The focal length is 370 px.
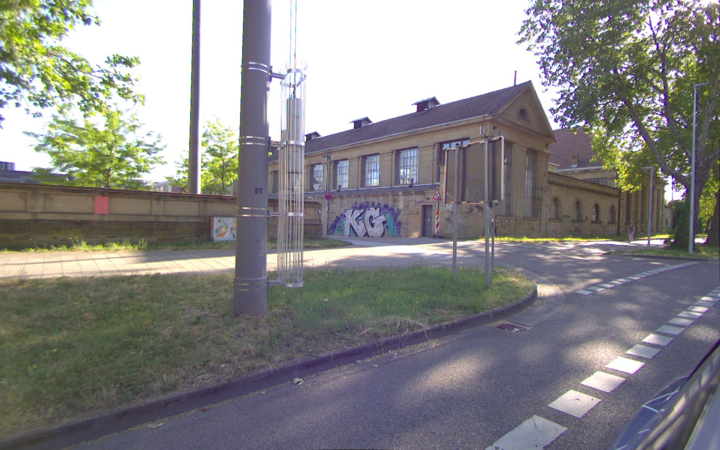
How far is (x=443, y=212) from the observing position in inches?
878

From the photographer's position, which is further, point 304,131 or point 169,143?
point 169,143

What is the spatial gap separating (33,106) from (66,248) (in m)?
3.85

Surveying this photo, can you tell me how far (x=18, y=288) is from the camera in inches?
227

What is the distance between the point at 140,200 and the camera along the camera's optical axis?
12.0m

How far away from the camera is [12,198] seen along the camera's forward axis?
10.00 meters

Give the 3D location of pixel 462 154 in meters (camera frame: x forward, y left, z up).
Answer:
(7.98, -2.31, 1.37)

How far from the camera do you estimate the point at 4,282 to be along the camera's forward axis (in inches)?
236

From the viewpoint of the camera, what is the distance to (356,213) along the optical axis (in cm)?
2882

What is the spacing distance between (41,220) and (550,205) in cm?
3265

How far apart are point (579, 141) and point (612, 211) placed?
1499 centimetres

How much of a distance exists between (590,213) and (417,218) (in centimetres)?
2334

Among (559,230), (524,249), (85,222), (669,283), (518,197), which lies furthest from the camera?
(559,230)

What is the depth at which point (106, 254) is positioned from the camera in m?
9.40

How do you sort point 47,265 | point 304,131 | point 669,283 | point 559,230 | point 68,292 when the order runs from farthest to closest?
point 559,230
point 669,283
point 47,265
point 68,292
point 304,131

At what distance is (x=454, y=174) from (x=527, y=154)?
22.8 m

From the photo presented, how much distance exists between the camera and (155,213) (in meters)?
12.2

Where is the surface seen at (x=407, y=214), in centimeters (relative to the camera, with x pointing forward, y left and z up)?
(2479, -351, 38)

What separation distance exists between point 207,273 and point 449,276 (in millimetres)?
4884

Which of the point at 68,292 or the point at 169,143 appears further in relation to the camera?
the point at 169,143

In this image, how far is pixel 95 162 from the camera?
653 inches

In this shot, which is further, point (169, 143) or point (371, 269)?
point (169, 143)

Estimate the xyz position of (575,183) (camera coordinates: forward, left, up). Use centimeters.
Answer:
(3454, -2046, 335)
